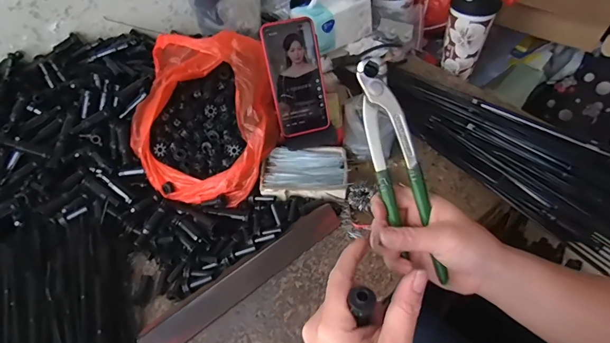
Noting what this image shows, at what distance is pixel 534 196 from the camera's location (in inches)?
20.68

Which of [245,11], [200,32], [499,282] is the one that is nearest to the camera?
[499,282]

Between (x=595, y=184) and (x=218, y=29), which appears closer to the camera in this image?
(x=595, y=184)

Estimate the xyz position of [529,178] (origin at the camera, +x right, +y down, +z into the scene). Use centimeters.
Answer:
(32.2, 1.0, 54.3)

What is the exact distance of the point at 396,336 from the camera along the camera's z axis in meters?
0.252

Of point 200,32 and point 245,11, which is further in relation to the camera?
point 200,32

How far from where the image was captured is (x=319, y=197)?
0.550 meters

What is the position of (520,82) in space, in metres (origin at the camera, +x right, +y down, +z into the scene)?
(0.586, -0.242, 1.028)

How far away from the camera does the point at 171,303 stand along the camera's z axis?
48.3cm

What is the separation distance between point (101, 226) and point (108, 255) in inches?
1.94

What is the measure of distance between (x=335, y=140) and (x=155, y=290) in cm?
33.3

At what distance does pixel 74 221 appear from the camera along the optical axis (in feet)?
1.693

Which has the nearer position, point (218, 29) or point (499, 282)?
point (499, 282)

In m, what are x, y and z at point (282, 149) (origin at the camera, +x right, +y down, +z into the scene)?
(-0.035, -0.034, 0.588)

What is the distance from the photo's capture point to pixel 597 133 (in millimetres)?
1163

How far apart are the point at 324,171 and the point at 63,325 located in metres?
0.379

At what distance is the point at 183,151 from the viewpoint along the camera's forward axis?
0.571 metres

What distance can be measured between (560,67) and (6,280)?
4.793 feet

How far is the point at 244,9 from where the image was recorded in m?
0.712

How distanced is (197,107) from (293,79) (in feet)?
0.525

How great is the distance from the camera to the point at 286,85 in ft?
1.829

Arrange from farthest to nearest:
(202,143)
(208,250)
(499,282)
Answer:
(202,143) > (208,250) > (499,282)

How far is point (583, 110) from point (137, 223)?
1.284 m
